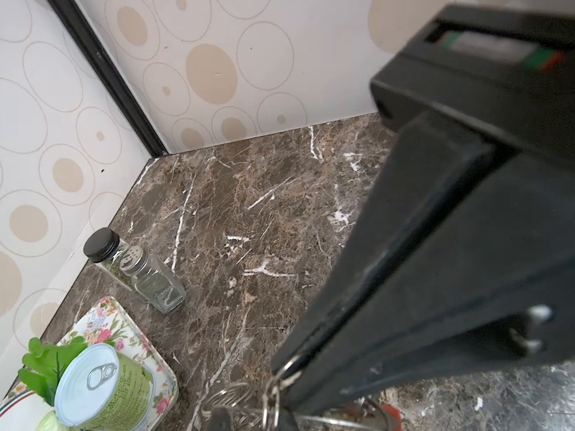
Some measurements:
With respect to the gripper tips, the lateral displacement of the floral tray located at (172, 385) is 3.3 in left.
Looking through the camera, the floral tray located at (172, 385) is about 12.9 in away.
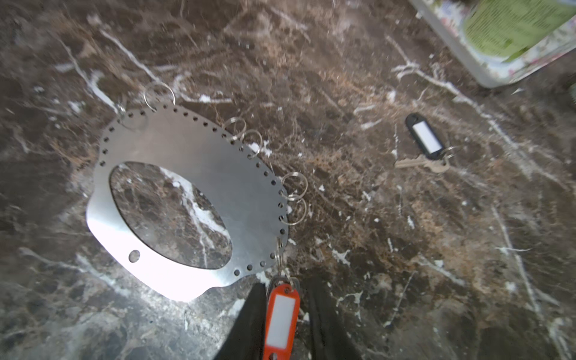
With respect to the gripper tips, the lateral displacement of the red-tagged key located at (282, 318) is 0.1 in left.
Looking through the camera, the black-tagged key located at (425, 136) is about 7.5 in away.
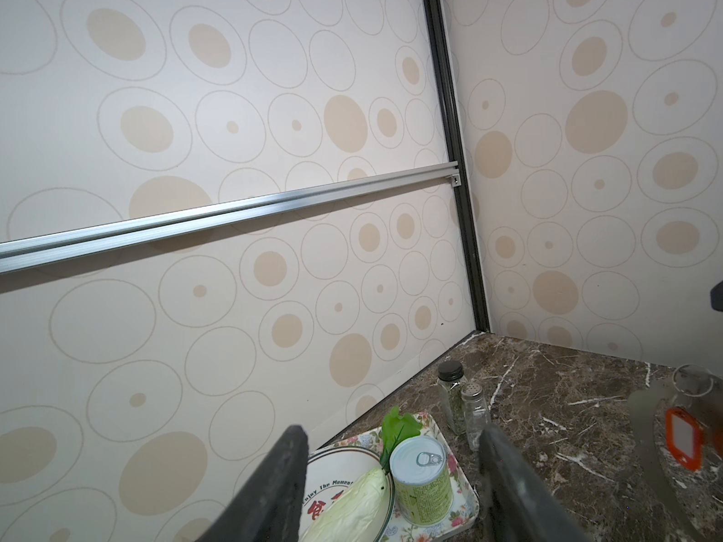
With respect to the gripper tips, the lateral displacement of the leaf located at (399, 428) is 0.7 in right.
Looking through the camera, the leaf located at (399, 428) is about 17.3 in away.
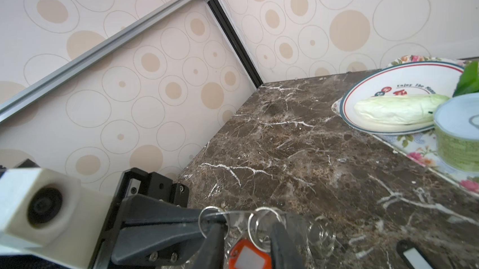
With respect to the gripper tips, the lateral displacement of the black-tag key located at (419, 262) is 7.5 in right.
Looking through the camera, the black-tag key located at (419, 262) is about 8.1 in away.
